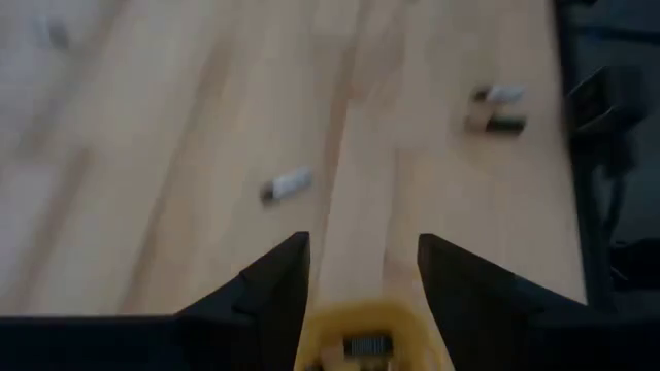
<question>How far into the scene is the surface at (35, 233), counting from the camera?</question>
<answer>Close to 10.1 inches.</answer>
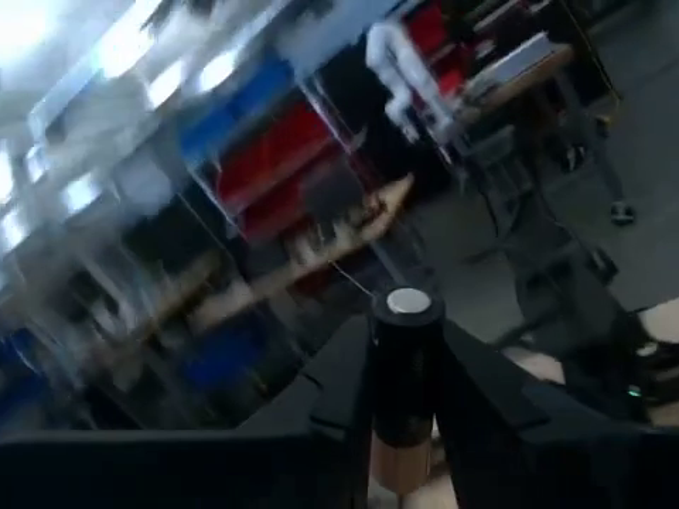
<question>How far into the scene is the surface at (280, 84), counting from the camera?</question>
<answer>Close to 136.5 inches.</answer>
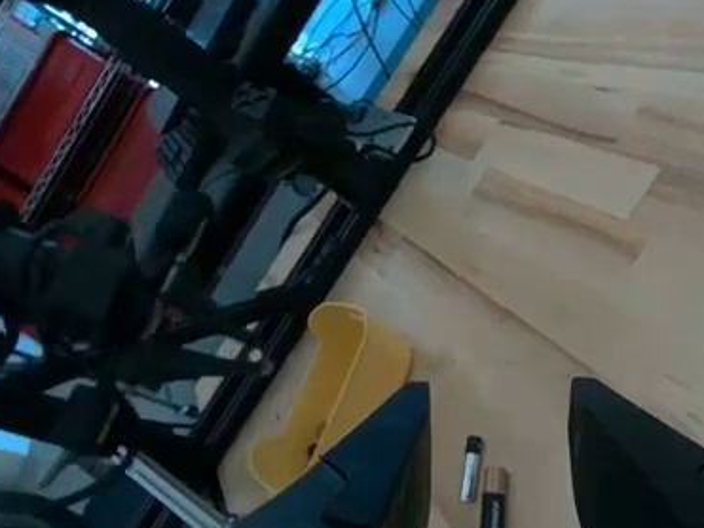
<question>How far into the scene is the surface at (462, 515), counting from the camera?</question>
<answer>Close to 15.2 inches.</answer>
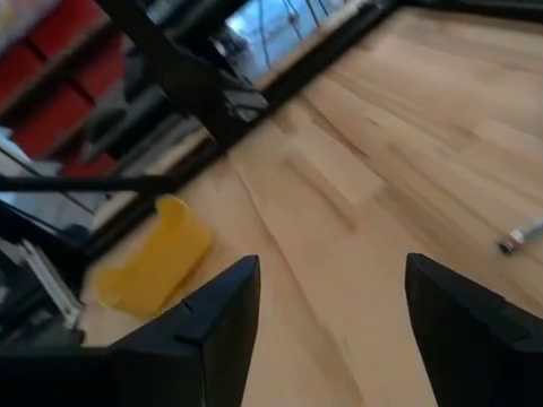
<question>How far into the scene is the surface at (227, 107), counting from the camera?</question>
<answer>Close to 24.6 inches.</answer>
